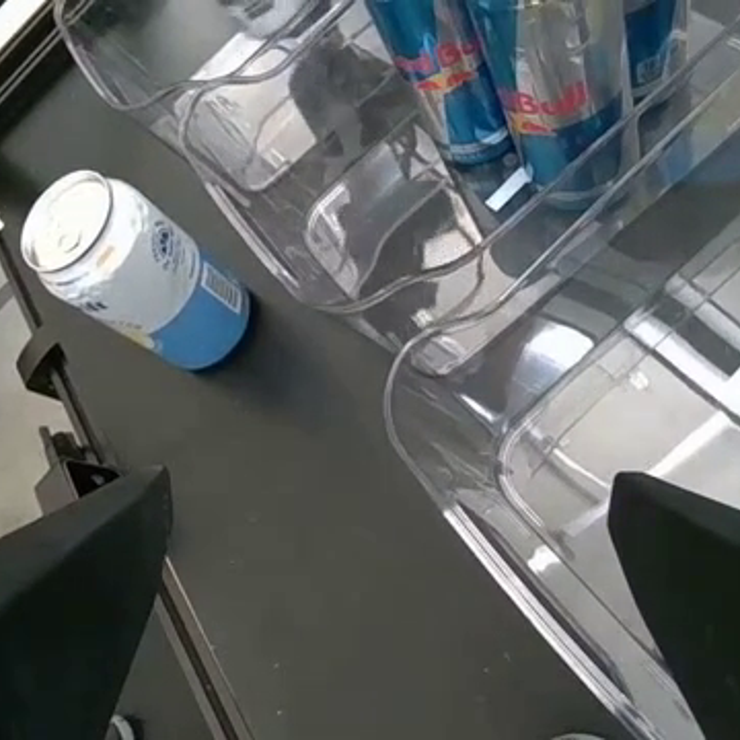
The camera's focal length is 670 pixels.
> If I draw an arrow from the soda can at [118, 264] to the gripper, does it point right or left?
Right
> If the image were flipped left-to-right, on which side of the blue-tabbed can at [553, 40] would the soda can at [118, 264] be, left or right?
Right
